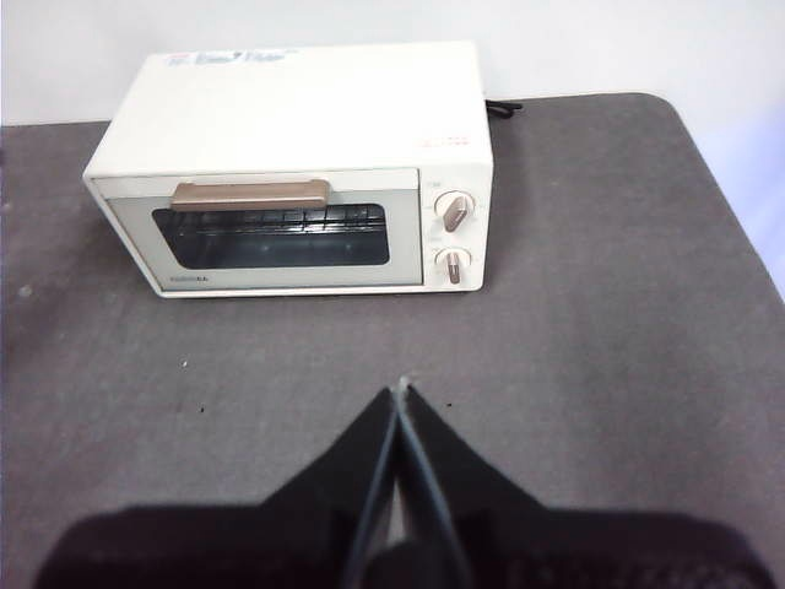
Tell me the width of the oven at pixel (x=308, y=98) in the real world. [centimeters]
35.3 cm
